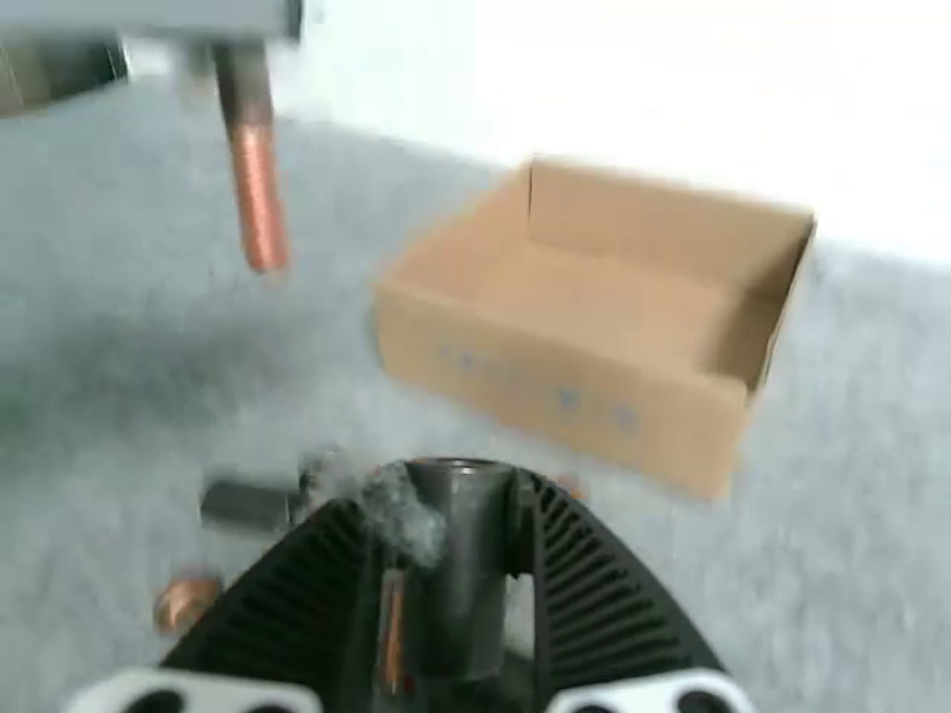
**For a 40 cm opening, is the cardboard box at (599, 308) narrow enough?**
yes

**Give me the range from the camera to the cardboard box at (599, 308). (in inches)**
13.2 in

